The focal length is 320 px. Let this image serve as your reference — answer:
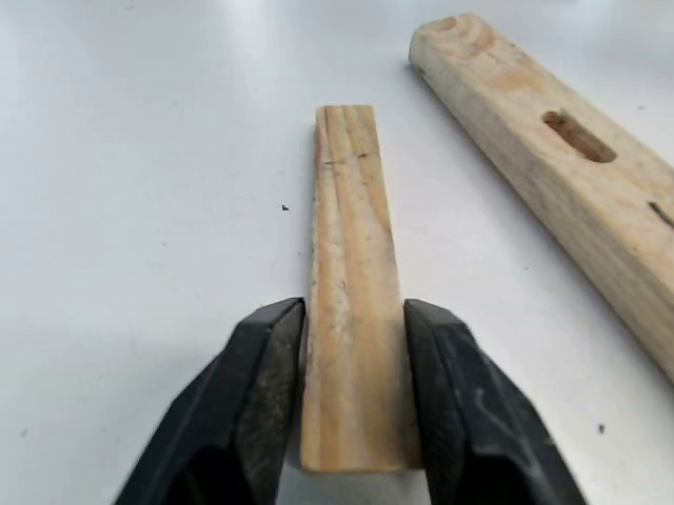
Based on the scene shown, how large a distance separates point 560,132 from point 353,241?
0.333 ft

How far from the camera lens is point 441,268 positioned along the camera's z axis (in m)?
0.12

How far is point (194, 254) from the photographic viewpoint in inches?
4.69

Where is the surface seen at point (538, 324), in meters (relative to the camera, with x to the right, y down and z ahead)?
(0.063, 0.016, 0.105)

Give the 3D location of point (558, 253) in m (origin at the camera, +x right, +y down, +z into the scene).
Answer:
(0.079, -0.009, 0.120)

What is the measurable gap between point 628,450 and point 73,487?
0.15m

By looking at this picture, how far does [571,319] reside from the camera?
0.10 m

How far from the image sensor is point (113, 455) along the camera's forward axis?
0.276ft

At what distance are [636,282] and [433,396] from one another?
2.96 inches

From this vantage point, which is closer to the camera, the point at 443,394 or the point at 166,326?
the point at 443,394

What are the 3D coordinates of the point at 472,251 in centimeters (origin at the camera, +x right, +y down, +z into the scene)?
(4.8, -1.0, 12.2)

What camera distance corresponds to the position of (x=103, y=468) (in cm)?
8.3

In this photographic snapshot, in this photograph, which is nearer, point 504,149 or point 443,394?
point 443,394

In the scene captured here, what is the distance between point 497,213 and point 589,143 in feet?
0.14

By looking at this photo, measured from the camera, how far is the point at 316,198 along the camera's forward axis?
11.8 centimetres

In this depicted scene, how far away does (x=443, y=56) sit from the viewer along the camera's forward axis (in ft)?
0.52

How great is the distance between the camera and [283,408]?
0.08 metres

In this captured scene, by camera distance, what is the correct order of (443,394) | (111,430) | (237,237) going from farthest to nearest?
(237,237) > (111,430) > (443,394)

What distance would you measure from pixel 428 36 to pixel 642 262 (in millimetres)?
152

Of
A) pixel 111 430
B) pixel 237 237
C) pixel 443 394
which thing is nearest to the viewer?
pixel 443 394

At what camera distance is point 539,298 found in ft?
0.36

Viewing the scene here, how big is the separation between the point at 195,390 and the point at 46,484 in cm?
6.1
